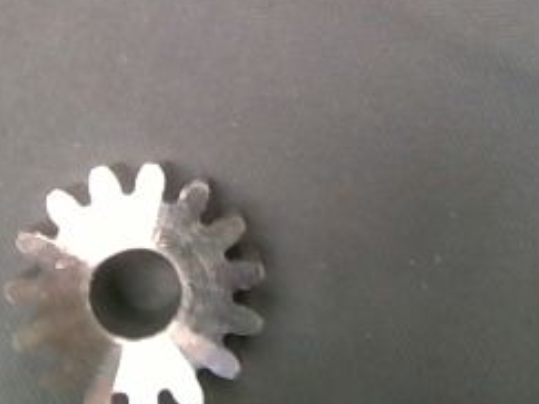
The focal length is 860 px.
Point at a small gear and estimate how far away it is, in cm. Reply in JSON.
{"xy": [120, 220], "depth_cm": 14.5}
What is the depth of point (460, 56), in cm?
16.5
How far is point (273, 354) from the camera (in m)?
0.162
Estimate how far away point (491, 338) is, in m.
0.163
